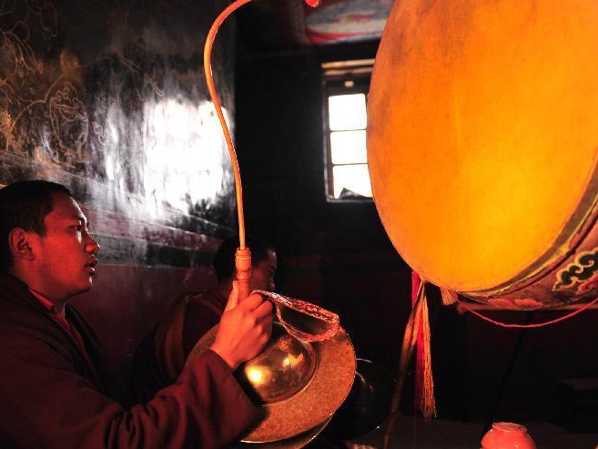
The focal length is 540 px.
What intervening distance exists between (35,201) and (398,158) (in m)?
0.99

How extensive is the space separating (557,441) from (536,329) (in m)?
0.93

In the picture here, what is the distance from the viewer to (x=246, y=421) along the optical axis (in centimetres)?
111

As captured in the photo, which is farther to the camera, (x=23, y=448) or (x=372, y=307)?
(x=372, y=307)

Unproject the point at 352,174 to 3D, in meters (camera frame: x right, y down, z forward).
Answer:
(0.63, -0.59, 6.43)

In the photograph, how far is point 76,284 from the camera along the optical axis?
4.53 feet

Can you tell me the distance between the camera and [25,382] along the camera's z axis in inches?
41.3

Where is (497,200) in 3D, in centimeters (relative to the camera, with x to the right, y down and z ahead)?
(40, -5, 113)

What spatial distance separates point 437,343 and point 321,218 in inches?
72.8

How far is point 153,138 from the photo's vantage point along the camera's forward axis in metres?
3.23

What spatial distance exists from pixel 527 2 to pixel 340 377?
86 centimetres

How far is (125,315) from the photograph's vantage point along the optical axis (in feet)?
9.00

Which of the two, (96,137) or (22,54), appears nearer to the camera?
(22,54)

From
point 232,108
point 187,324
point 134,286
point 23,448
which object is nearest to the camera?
point 23,448

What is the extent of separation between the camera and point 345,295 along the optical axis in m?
6.02

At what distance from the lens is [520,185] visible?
1.07 metres

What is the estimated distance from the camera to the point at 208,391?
3.63 feet

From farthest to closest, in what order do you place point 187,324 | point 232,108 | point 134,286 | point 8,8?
point 232,108 → point 134,286 → point 187,324 → point 8,8

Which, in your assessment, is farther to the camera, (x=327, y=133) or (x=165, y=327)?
(x=327, y=133)

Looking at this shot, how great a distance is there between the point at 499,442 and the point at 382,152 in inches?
35.5

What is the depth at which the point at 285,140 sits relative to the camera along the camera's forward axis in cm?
634

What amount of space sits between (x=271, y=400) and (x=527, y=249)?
62 cm

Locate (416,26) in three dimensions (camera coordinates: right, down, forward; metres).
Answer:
(0.32, -0.54, 1.52)
